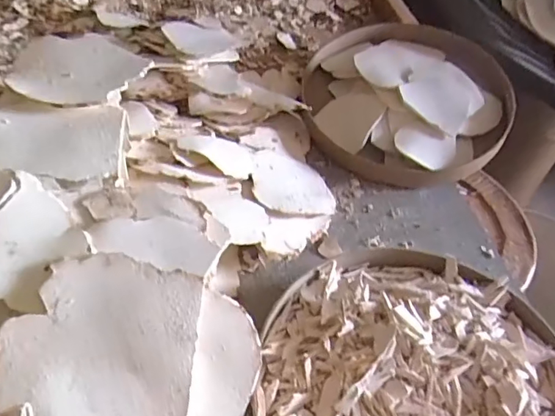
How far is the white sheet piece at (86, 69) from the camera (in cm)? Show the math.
Edge pixels: (8, 73), (150, 66)
True size ≈ 17.2 cm
Size in pixels = √((150 - 8)² + (73 - 66)²) = 142 px
Focal length ≈ 490 px
Depth = focal length × true size / size in pixels = 490 × 17.2 / 142 = 59.4 cm
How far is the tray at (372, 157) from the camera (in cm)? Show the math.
Edge pixels: (304, 101), (516, 101)
True size ≈ 31.0 cm
Size in pixels = 516 - 304 = 212 px
Depth = focal length × true size / size in pixels = 490 × 31.0 / 212 = 71.7 cm
